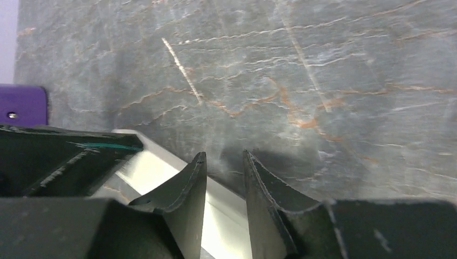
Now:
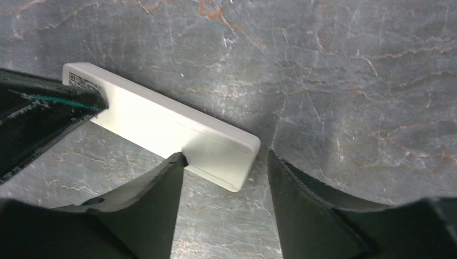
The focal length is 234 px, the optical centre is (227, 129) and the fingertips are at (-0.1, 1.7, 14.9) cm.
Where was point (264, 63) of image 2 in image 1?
[375, 185]
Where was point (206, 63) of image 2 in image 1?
[296, 176]
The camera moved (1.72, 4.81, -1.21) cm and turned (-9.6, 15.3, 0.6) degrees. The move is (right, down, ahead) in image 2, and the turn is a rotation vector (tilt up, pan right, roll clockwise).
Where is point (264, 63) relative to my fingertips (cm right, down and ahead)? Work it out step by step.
Same point in image 1: (375, 185)
Lens distortion: small
With the camera's turn undone = (375, 185) rotated by (9.6, -15.3, -0.6) degrees = (297, 140)
Shift in y = 140 - 63 = 77 px
Pixels from centre = 140 - 129 = 11 px
Depth = (focal length · move down - pixels from centre · move ahead) / shift = (234 · 4.81 - 11 · (-1.21)) / 77 = (1125.54 - (-13.31)) / 77 = 1138.85 / 77 = 14.8 cm
Right of the camera = (x - centre x) · depth / focal length = (264 - 227) · 14.8 / 234 = 2.3 cm
Down from the camera = (y - centre y) · depth / focal length = (63 - 129) · 14.8 / 234 = -4.2 cm
Offset = (right, down, depth) - fingertips = (2.3, -4.2, 14.8) - (-0.1, 1.7, 14.9) = (2.4, -5.9, -0.1) cm
Between the fingers? no
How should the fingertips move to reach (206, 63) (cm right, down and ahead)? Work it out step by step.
Same point in image 1: (296, 176)
Lens distortion: small
With the camera's turn undone = (296, 176) rotated by (9.6, -15.3, -0.6) degrees = (231, 135)
Shift in y = 135 - 63 = 72 px
Pixels from centre = 135 - 129 = 6 px
Depth = (focal length · move down - pixels from centre · move ahead) / shift = (234 · 4.81 - 6 · (-1.21)) / 72 = (1125.54 - (-7.26)) / 72 = 1132.8 / 72 = 15.7 cm
Right of the camera = (x - centre x) · depth / focal length = (206 - 227) · 15.7 / 234 = -1.4 cm
Down from the camera = (y - centre y) · depth / focal length = (63 - 129) · 15.7 / 234 = -4.4 cm
Offset = (right, down, depth) - fingertips = (-1.4, -4.4, 15.7) - (-0.1, 1.7, 14.9) = (-1.3, -6.1, 0.8) cm
Between the fingers? no
